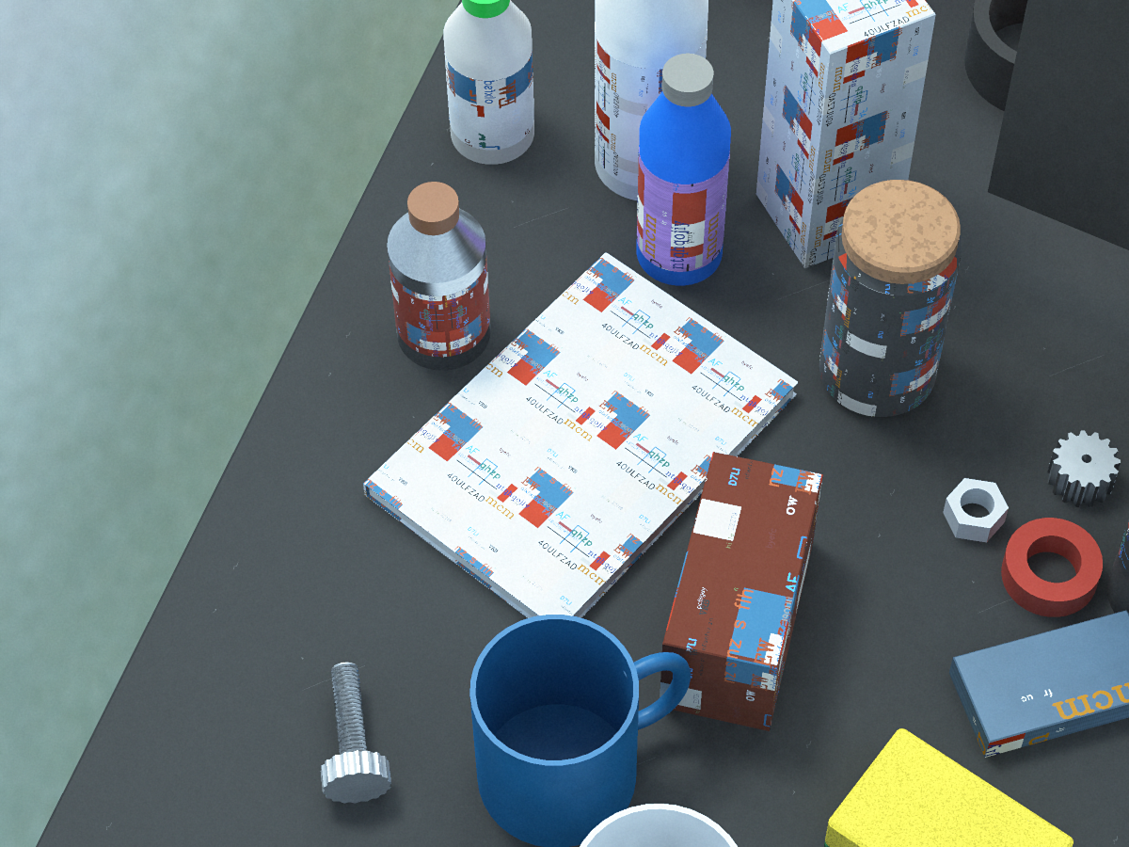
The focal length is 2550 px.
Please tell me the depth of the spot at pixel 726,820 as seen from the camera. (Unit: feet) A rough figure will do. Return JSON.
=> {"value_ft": 5}
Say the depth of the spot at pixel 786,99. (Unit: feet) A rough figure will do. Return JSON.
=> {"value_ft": 5}
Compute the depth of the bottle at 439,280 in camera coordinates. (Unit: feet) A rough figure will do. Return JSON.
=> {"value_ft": 5}
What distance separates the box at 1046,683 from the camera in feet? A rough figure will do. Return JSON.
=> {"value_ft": 5}
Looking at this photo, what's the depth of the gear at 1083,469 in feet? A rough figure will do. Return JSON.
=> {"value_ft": 5}
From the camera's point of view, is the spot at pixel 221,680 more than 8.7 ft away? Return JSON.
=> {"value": false}
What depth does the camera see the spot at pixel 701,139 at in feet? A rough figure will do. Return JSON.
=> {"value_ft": 5}
